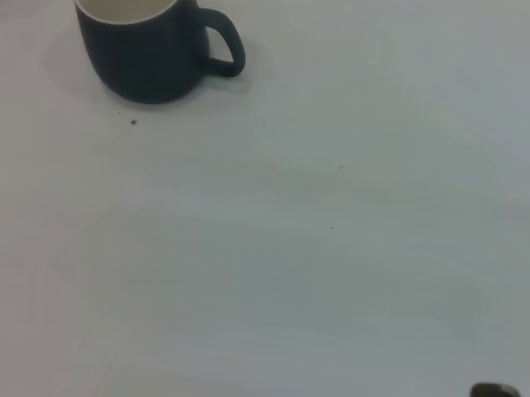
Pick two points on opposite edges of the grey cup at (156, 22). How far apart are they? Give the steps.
Actual span ≈ 9.2 cm
Edges: (87, 51), (198, 5)
Apparent span = √((198 − 87)² + (51 − 5)²) = 120 px
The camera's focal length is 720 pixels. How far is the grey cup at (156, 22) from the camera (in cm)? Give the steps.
Distance from the camera = focal length × actual span ÷ apparent span = 720 × 9.2 ÷ 120 = 55.2 cm
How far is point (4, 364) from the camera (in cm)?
48.3
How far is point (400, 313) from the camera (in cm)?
49.6
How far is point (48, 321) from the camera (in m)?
0.497
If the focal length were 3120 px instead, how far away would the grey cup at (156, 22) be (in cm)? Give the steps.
Distance from the camera = focal length × actual span ÷ apparent span = 3120 × 9.2 ÷ 120 = 239.2 cm
